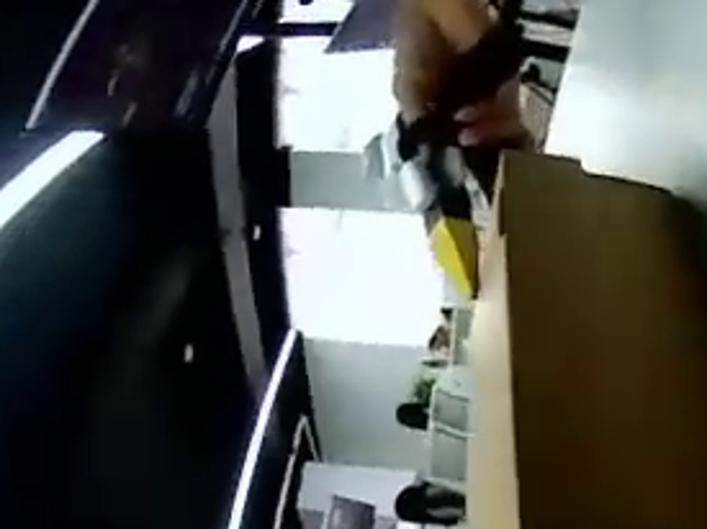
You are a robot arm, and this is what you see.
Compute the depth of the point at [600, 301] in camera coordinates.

around 0.18 m

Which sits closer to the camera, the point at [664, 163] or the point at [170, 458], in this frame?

the point at [664, 163]

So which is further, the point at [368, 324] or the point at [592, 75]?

the point at [368, 324]

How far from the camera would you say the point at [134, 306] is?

around 3.31 m

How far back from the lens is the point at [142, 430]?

around 3.27 m

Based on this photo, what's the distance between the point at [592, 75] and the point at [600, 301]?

around 0.41 m

